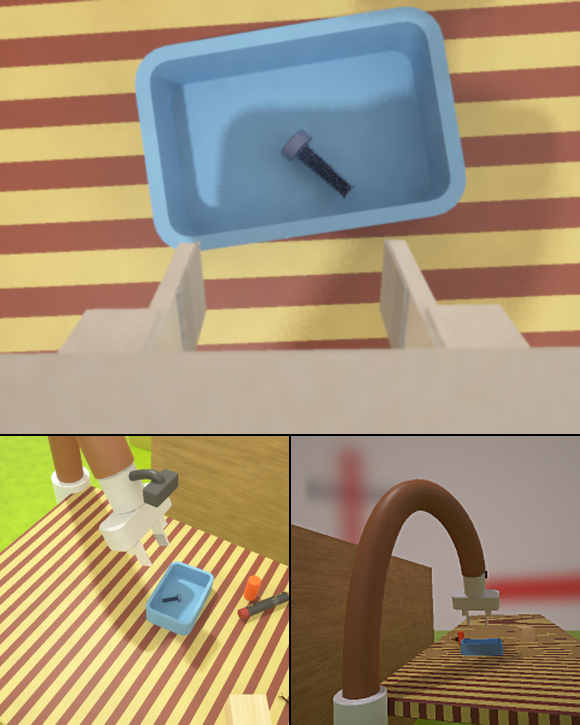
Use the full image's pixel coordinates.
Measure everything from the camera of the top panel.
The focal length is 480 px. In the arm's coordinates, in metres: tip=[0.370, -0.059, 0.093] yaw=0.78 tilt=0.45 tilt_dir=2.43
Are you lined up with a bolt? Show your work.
Bolt: at (314, 162)
Spot straight below the gripper: (300, 259)
Offset right in the image ≈ 0.008 m
Offset up in the image ≈ 0.043 m
Image right, in the arm's axes = (cos(yaw), sin(yaw)) = (cos(0.78), sin(0.78)) = (0.711, 0.703)
Image up, in the arm's axes = (-sin(yaw), cos(yaw)) = (-0.703, 0.711)
Move = offset right × image right + offset up × image up = 0.008 × (0.711, 0.703) + 0.043 × (-0.703, 0.711) = (-0.025, 0.036) m
New position = tip + move = (0.370, -0.059) + (-0.025, 0.036) = (0.345, -0.023) m
Length of the move = √((-0.025)² + 0.036²) = 0.044 m
Lined up (within 0.02 m)? 0.044 ≥ 0.02, so no
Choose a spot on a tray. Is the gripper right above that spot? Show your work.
Tray: at (282, 88)
Spot straight below the gripper: (300, 259)
Offset right in the image ≈ -0.007 m
Offset up in the image ≈ 0.080 m
Image right, in the arm's axes = (cos(yaw), sin(yaw)) = (cos(0.78), sin(0.78)) = (0.711, 0.703)
Image up, in the arm's axes = (-sin(yaw), cos(yaw)) = (-0.703, 0.711)
Move = offset right × image right + offset up × image up = -0.007 × (0.711, 0.703) + 0.080 × (-0.703, 0.711) = (-0.061, 0.052) m
New position = tip + move = (0.370, -0.059) + (-0.061, 0.052) = (0.309, -0.007) m
Length of the move = √((-0.061)² + 0.052²) = 0.080 m
Lined up (within 0.02 m)? 0.080 ≥ 0.02, so no
